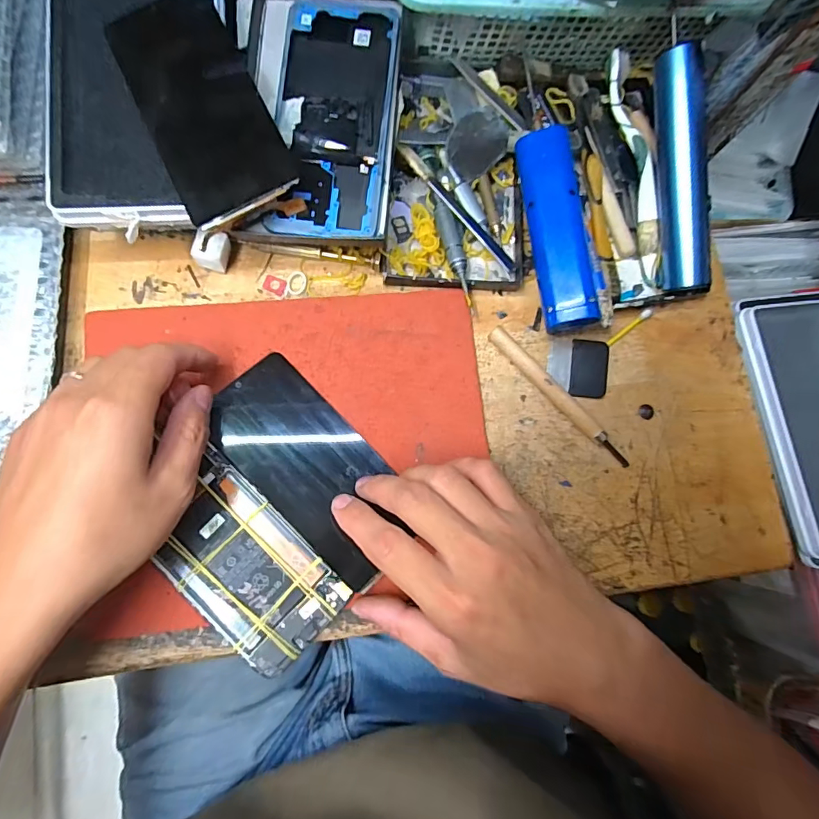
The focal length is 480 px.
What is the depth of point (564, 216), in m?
0.300
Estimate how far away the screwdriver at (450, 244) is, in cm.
32.5
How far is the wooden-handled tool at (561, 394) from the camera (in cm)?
32.1
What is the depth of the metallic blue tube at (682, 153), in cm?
31.7
